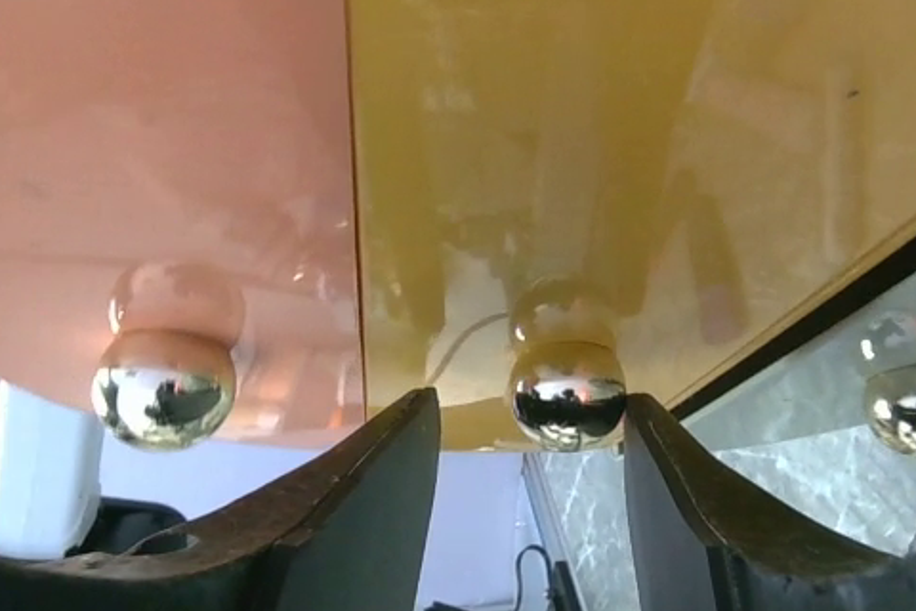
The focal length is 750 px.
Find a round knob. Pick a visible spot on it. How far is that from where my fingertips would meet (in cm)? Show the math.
Where the fingertips would meet: pixel (527, 404), depth ~ 14.9 cm
Round knob: pixel (165, 382), depth ~ 13.5 cm
Ahead = object depth - fingertip depth = 13.5 - 14.9 = -1.4 cm
Right of the fingertips ~ -6.5 cm
Down from the fingertips ~ -0.5 cm
Straight-line distance = sqrt(ahead**2 + right**2 + down**2) = sqrt((-1.4)**2 + (-6.5)**2 + (-0.5)**2) = 6.7 cm
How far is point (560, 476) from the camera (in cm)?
75.0
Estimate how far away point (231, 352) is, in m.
0.151
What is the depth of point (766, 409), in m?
0.189
